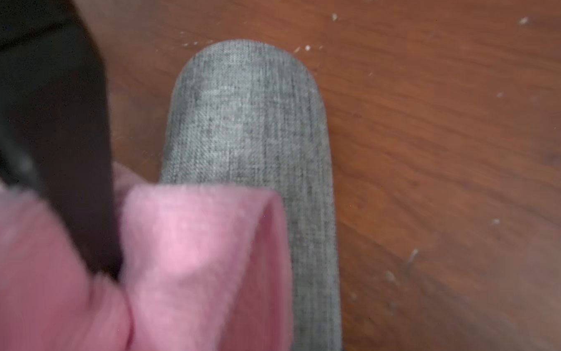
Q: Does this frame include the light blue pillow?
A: No.
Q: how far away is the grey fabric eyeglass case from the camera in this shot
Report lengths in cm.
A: About 9.1 cm.
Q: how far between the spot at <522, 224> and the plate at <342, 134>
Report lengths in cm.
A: I can't tell, because I don't see any plate.
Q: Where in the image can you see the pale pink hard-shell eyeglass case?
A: I can't spot any pale pink hard-shell eyeglass case.
